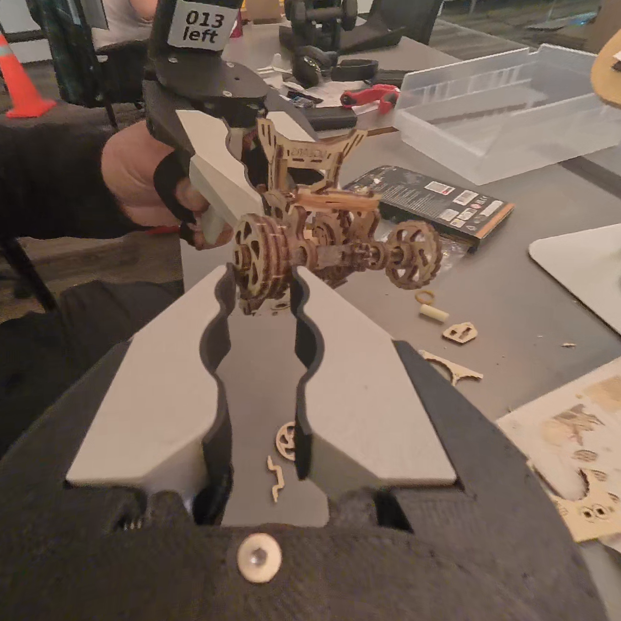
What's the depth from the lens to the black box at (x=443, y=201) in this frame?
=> 48.9 centimetres or so.
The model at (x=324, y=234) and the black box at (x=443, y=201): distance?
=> Around 37.9 centimetres.
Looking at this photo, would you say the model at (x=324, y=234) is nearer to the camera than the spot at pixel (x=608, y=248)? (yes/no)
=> yes
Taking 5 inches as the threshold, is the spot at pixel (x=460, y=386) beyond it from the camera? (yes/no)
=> yes
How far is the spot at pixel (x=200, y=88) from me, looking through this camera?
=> Looks like 20.8 centimetres.
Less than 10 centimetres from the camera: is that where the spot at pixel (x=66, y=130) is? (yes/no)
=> no
